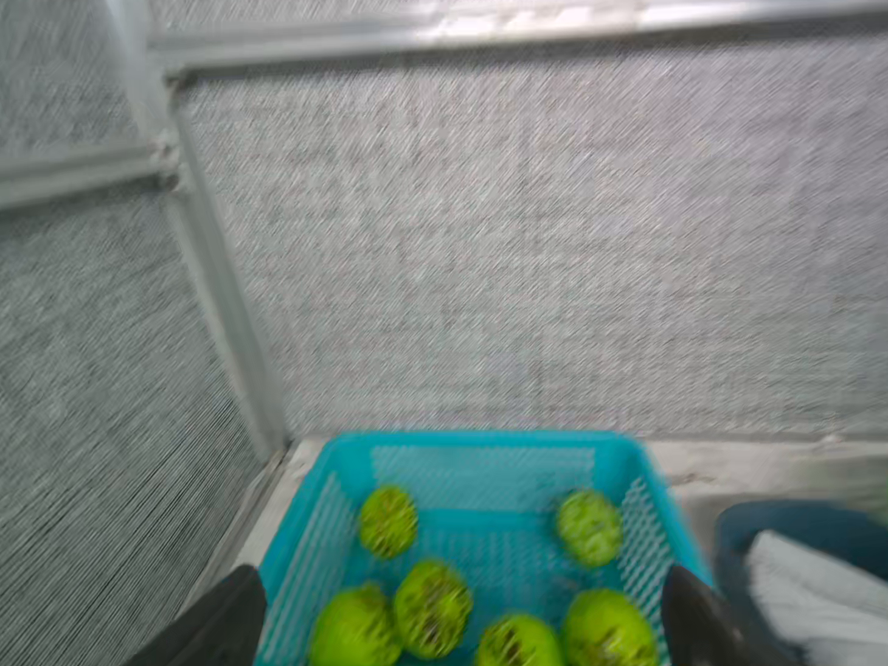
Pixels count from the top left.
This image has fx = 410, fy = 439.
Give an estimate of the distance between the fruit at column 355, row 647 and the netted custard apple at column 432, row 599. Round it. Spell it out.
Seven centimetres.
Determine the physical width of the bare custard apple at column 387, row 523. Round it. Spell it out.
Six centimetres.
Ignore everything else; how wide is the netted custard apple at column 432, row 599? Round it. Spell it out.
Six centimetres.
